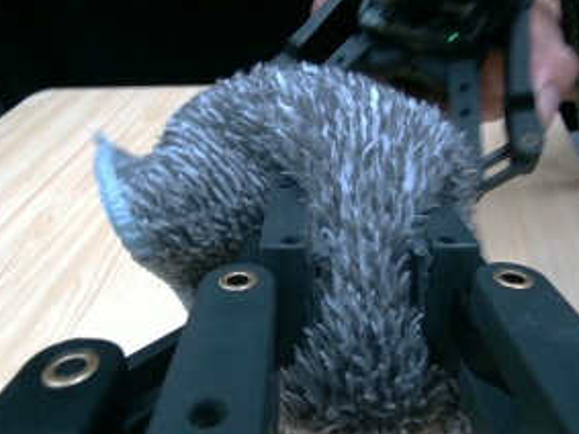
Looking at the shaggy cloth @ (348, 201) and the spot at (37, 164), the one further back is the spot at (37, 164).
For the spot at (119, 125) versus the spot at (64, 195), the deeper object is the spot at (119, 125).
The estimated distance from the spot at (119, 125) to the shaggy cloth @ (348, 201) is 44.9 centimetres.
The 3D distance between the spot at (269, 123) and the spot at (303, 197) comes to 2.1 centimetres.
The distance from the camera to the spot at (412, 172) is 9.3 centimetres.
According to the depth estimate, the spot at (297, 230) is 8.6 centimetres from the camera.
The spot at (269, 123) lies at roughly 10.5 centimetres from the camera.
